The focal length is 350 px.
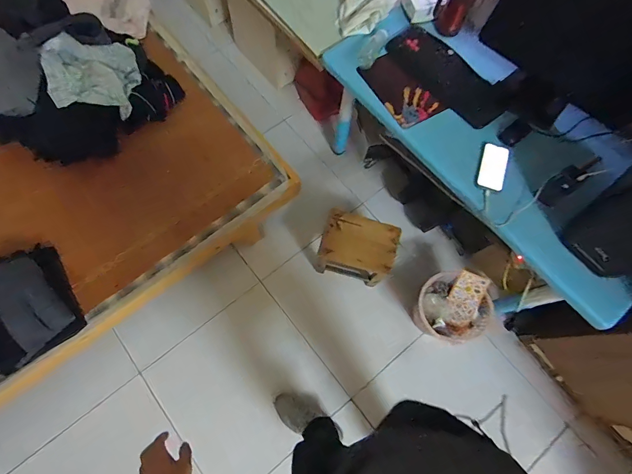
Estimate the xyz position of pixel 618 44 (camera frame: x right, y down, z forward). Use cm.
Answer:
(91.1, -58.3, 111.7)

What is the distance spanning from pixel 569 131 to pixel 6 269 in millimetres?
1878

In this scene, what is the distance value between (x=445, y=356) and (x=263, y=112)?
1.580 m

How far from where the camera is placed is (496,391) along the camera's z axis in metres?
1.505

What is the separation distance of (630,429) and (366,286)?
104.4 centimetres

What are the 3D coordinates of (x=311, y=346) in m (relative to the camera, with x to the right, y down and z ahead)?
(-0.026, 0.462, 1.486)

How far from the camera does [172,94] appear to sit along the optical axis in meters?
1.413

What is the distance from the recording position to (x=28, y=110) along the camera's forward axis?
1.193 m

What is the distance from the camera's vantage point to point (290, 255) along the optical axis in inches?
60.64

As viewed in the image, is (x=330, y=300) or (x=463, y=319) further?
(x=330, y=300)

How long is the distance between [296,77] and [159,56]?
0.670m

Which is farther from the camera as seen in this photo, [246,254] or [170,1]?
[170,1]

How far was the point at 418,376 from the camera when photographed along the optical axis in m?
1.558

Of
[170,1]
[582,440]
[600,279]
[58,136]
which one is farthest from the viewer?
[170,1]

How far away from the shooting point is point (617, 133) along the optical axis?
1.155m

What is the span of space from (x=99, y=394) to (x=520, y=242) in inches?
64.02

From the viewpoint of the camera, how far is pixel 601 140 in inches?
46.17

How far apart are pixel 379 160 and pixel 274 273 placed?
732mm

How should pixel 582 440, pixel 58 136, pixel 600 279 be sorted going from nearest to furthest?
pixel 600 279
pixel 58 136
pixel 582 440

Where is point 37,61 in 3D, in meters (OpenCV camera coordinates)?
(-1.004, -0.631, 1.205)

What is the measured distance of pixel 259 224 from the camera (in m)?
1.528

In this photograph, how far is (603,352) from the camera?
1299 mm

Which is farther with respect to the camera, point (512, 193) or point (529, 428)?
point (529, 428)
